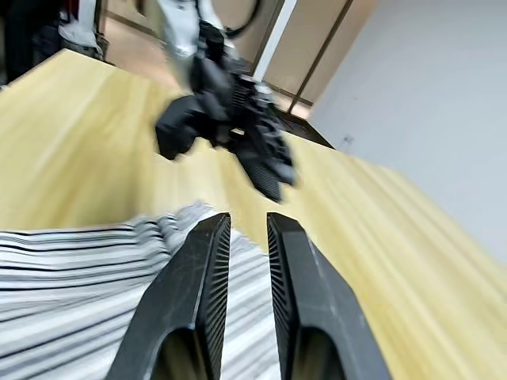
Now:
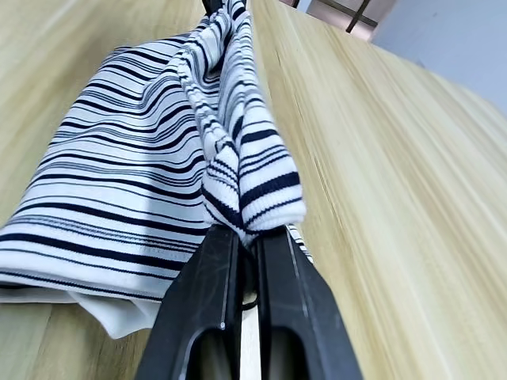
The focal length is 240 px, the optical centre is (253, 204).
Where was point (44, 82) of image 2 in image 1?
[40, 231]
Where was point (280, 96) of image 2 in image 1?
[236, 205]
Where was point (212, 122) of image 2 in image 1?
hidden
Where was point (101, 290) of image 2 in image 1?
out of view
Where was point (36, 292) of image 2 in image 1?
out of view
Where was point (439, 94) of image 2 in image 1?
[361, 177]
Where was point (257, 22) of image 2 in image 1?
hidden
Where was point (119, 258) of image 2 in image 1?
out of view
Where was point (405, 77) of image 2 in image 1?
[334, 166]
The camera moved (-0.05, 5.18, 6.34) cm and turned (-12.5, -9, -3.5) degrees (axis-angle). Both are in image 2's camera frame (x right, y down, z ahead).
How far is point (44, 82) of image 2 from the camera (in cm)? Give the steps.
In image 1: (40, 231)
Lens distortion: small
Corrected for the turn = (40, 231) rotated by (12.5, 9, 3.5) degrees = (99, 168)
Disparity in y = 168 - 82 = 86 px
Pixels from centre = 168 - 204 = -36 px
Depth = (focal length * move down - pixels from centre * move ahead) / disparity = (240 * 5.18 - (-36) * 6.34) / 86 = (1243.2 - (-228.24)) / 86 = 1471.44 / 86 = 17.1 cm
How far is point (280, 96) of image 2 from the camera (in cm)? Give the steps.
In image 1: (236, 205)
Lens distortion: small
Corrected for the turn = (236, 205) rotated by (12.5, 9, 3.5) degrees = (276, 152)
Disparity in y = 152 - 96 = 56 px
Pixels from centre = 152 - 204 = -52 px
Depth = (focal length * move down - pixels from centre * move ahead) / disparity = (240 * 5.18 - (-52) * 6.34) / 56 = (1243.2 - (-329.68)) / 56 = 1572.88 / 56 = 28.1 cm
